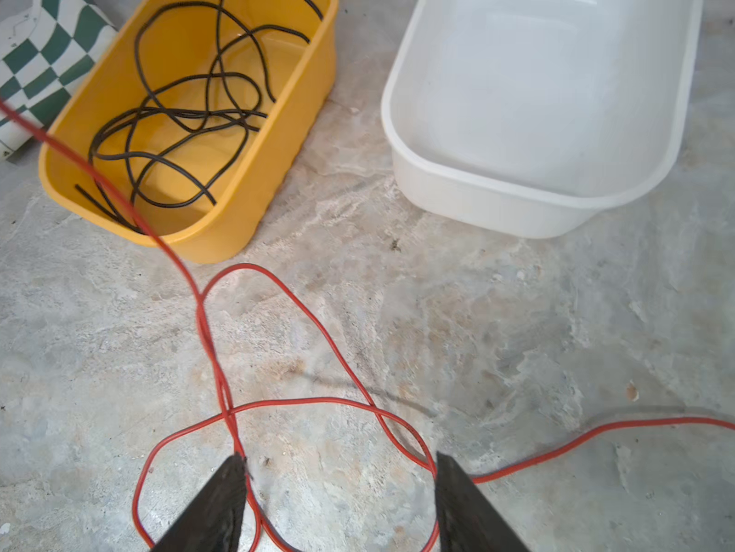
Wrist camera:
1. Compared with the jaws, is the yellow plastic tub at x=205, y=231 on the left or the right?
left
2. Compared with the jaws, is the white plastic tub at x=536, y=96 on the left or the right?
right
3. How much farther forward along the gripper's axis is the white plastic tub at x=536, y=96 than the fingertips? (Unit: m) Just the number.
0.233
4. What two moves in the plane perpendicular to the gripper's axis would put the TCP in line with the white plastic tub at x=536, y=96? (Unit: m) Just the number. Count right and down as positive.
[0.166, -0.110]
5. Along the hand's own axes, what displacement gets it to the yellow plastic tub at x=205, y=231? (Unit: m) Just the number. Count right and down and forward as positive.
[-0.082, -0.034, 0.133]
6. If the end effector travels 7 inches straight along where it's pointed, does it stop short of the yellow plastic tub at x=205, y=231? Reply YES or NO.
NO
